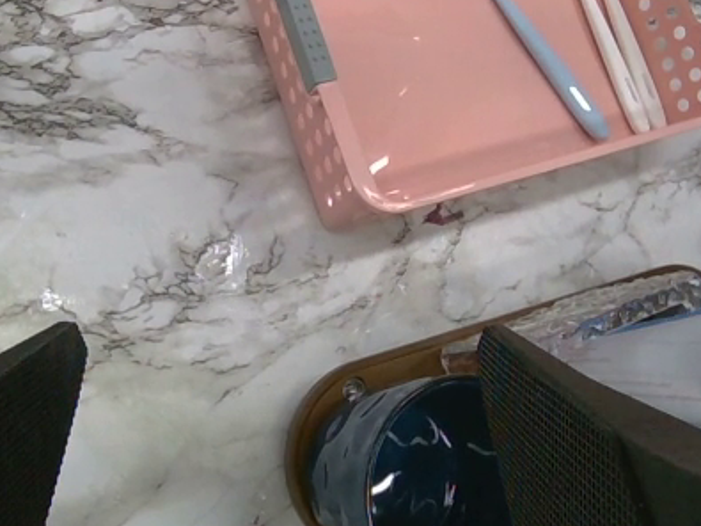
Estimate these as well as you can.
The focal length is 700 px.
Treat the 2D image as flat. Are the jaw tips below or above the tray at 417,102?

below

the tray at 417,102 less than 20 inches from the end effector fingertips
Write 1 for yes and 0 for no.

1

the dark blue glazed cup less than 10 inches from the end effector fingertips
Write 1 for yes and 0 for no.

1

